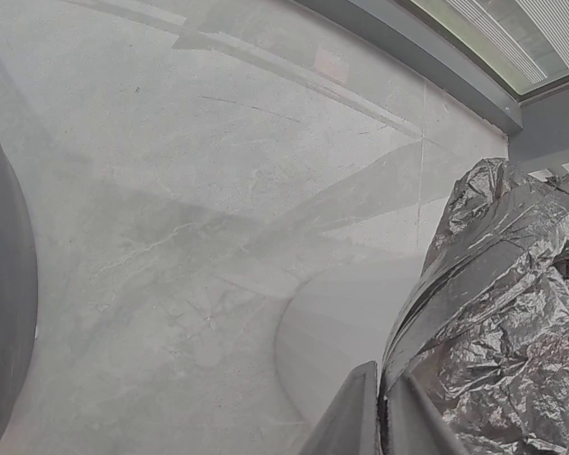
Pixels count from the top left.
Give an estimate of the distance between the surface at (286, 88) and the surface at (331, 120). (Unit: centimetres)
about 6.3 cm

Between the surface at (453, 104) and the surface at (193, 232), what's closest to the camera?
the surface at (193, 232)

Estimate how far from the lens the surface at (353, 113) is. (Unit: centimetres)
about 33.6 cm

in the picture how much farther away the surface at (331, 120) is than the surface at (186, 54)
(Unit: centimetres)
about 4.9 cm

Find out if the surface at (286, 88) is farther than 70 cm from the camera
no

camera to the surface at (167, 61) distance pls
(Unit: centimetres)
about 27.1 cm

